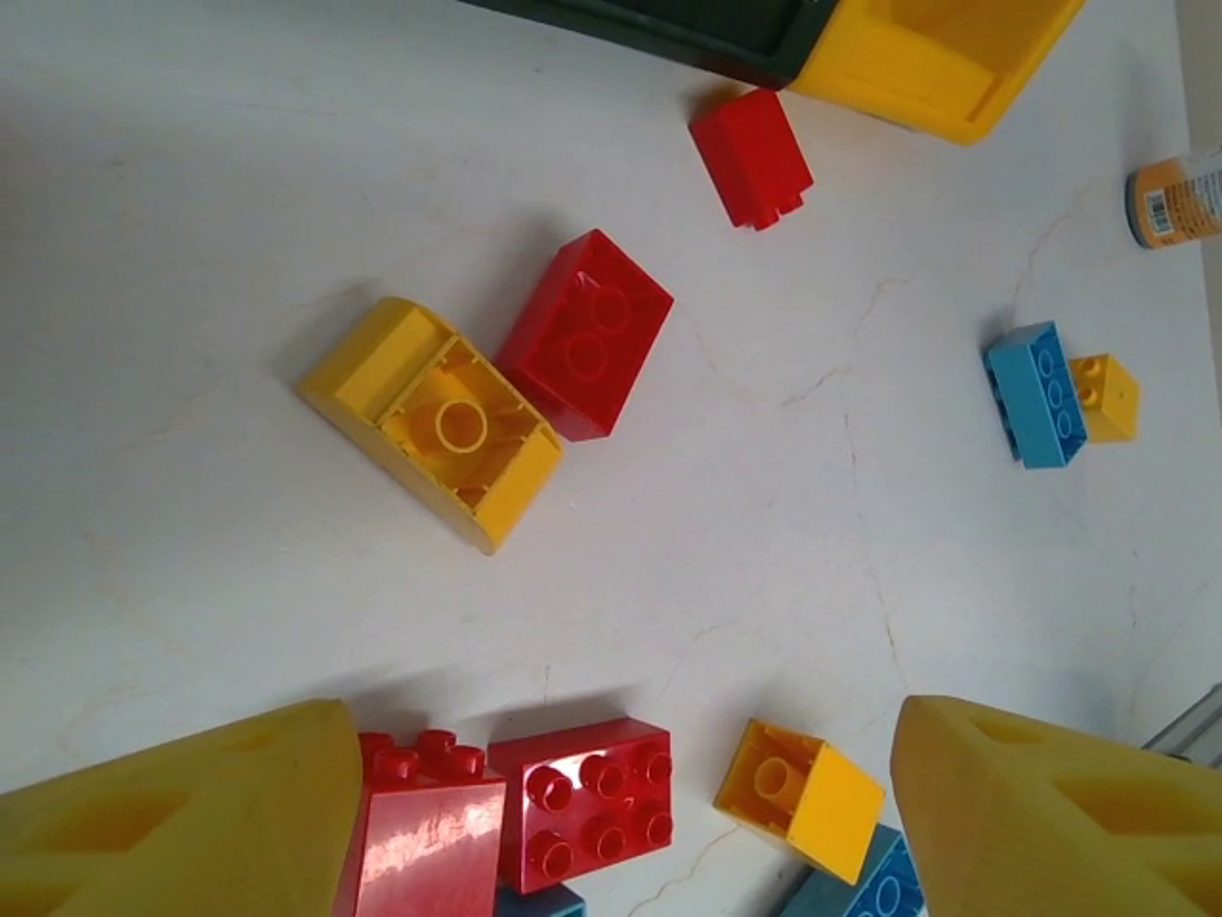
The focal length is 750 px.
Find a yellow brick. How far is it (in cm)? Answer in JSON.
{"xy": [791, 784], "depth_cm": 23.4}
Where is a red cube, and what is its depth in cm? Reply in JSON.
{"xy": [745, 138], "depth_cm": 25.2}
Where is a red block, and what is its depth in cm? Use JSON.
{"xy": [587, 803], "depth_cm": 19.4}
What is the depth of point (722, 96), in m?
0.27
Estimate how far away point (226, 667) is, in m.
0.16
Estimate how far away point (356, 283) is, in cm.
18.7
